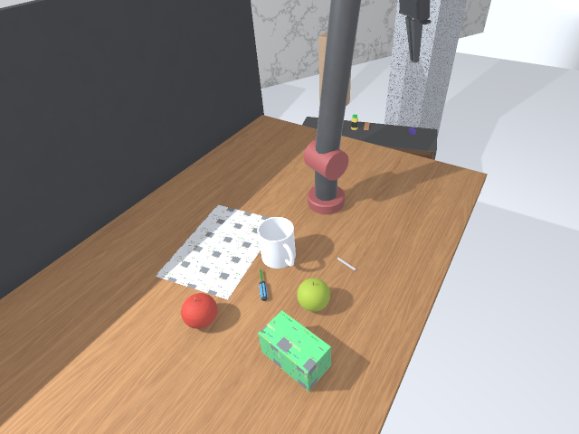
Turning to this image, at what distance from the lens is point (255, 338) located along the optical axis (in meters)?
0.835

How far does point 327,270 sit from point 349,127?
162.9cm

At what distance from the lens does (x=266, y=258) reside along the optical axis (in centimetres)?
96.8

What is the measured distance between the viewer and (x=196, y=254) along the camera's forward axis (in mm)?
1036

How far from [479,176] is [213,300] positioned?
913 millimetres

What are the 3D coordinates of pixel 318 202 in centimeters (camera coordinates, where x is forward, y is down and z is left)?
(111.2, -4.3, -8.6)

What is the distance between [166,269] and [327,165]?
493 millimetres

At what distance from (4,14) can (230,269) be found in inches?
27.54

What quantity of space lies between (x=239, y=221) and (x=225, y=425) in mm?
553

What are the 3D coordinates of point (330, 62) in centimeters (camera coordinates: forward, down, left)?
(88.2, -35.5, -9.6)

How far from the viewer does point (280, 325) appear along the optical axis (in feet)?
2.525

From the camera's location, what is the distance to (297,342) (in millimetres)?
738

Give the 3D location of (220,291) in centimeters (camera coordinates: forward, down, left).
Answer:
(93.8, 18.0, 16.5)

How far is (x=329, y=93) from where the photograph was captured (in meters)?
0.920

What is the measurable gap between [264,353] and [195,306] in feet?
0.575

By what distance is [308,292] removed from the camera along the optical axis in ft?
2.744

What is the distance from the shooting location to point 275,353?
0.755m

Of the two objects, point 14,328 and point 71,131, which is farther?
point 71,131

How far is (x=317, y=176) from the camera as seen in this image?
3.509ft
